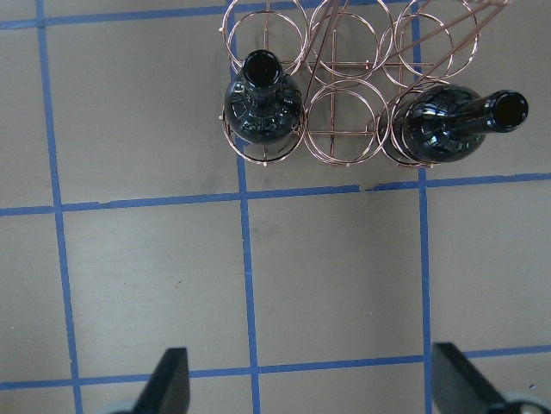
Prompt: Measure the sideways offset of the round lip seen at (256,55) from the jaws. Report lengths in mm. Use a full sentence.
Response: The left-right offset of the round lip seen at (256,55) with respect to the end effector is 26 millimeters left.

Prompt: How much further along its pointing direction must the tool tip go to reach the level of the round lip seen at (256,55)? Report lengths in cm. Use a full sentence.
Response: To be level with the round lip seen at (256,55), the gripper must still advance 11.9 centimeters.

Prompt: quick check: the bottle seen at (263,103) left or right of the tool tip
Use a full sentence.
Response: For alignment with the bottle seen at (263,103), the direction of travel is left.

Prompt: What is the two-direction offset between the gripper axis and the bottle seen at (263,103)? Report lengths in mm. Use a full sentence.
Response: The in-plane displacement from the gripper axis to the bottle seen at (263,103) amounts to 24 millimeters left and 126 millimeters up.

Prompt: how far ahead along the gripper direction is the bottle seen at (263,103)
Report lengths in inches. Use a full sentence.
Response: The bottle seen at (263,103) lies ahead of the gripper tips, along the gripper axis, by 6.5 inches.

